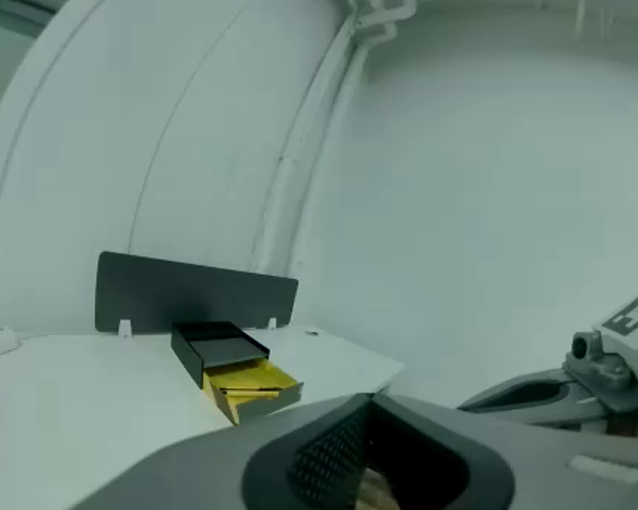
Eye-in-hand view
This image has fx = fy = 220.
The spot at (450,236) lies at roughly 91.3 cm from the camera.
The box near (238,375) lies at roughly 55.5 cm from the camera.
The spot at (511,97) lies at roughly 82.8 cm from the camera.
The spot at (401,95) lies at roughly 125.8 cm from the camera.
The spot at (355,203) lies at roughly 124.2 cm from the camera.
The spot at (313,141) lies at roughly 121.6 cm from the camera.
